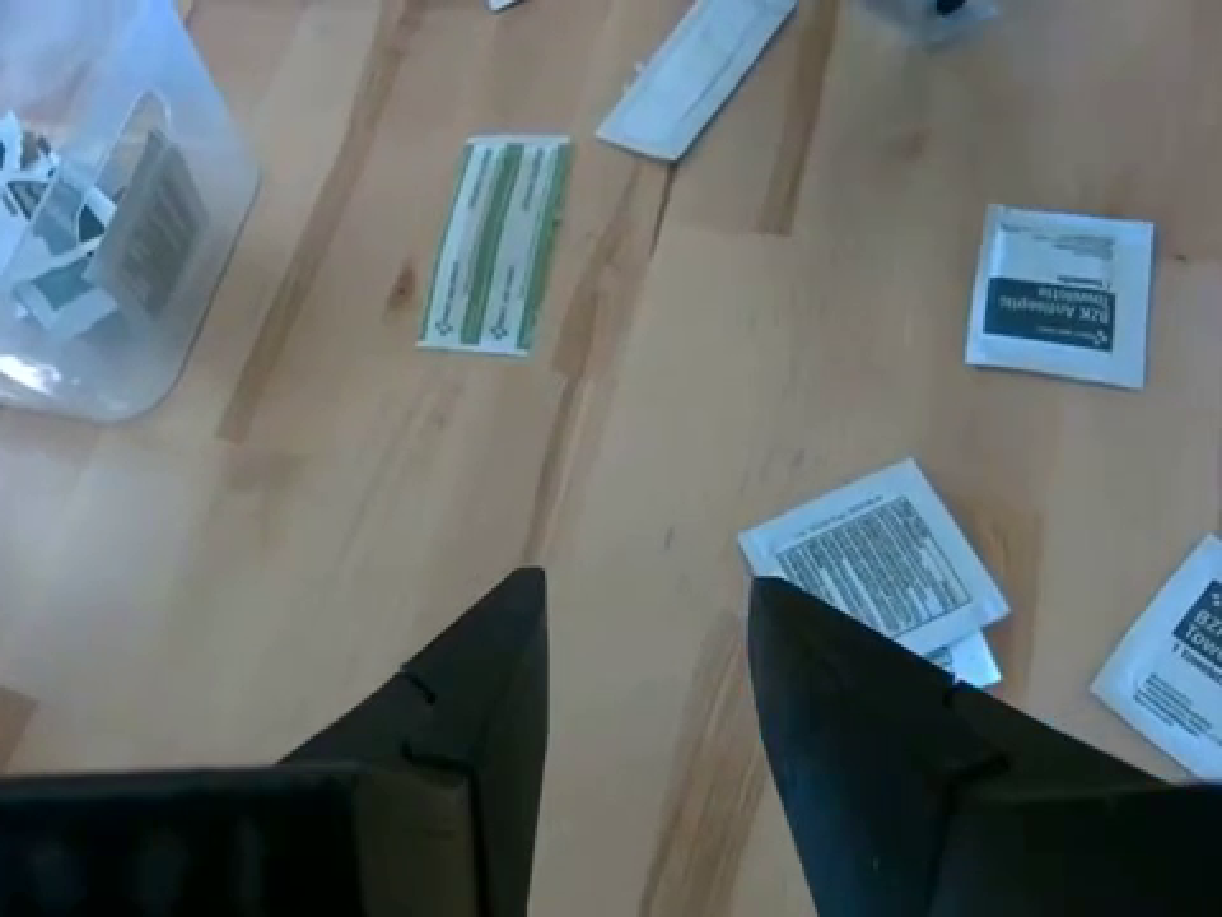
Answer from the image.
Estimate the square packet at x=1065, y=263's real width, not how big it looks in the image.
Something like 5.0 cm.
